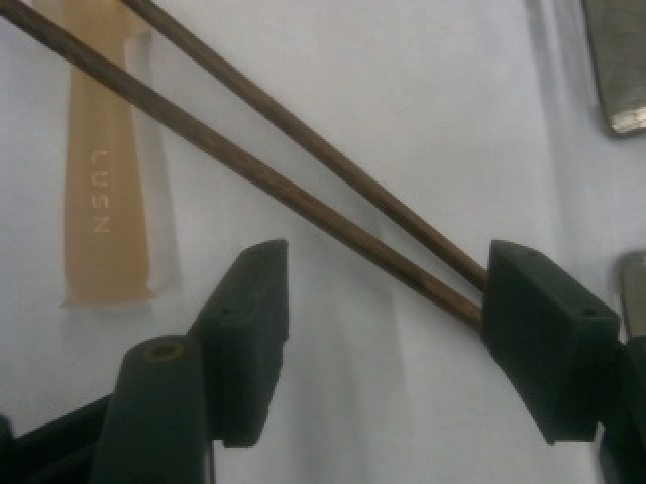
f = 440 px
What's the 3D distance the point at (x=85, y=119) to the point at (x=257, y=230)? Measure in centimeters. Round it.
Roughly 5cm in a straight line.

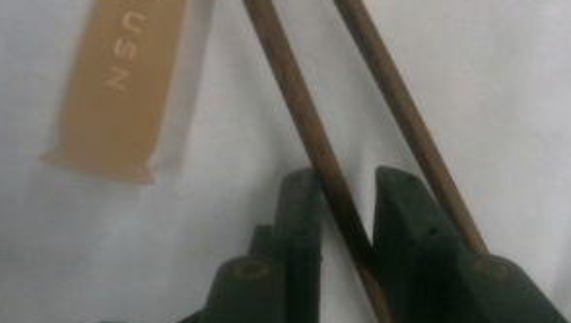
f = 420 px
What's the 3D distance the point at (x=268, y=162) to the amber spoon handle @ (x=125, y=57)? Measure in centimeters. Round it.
Roughly 4cm in a straight line.

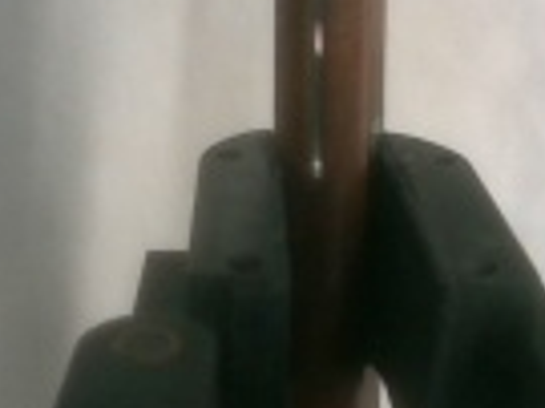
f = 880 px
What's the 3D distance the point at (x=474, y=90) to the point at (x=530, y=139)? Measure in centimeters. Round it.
Roughly 3cm in a straight line.

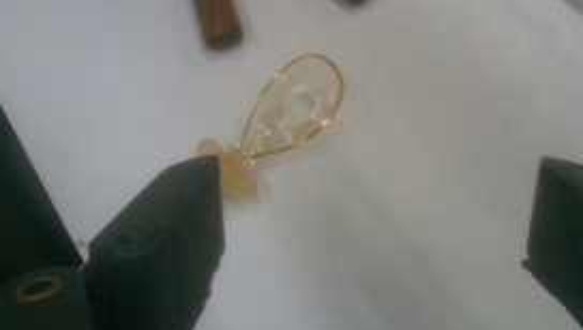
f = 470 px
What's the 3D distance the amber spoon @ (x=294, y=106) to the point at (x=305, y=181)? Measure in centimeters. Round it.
Roughly 3cm in a straight line.

